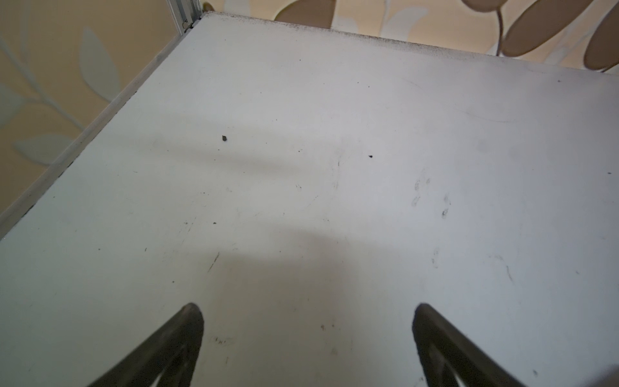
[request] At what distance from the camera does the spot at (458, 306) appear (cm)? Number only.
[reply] 14.4
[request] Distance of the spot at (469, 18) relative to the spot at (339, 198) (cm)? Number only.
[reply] 35.9
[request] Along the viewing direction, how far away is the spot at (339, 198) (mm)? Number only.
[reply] 181
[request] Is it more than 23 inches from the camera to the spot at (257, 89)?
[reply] No.
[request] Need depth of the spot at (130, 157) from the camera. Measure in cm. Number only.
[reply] 18.8
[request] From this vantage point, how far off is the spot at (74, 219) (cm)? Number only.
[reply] 15.8
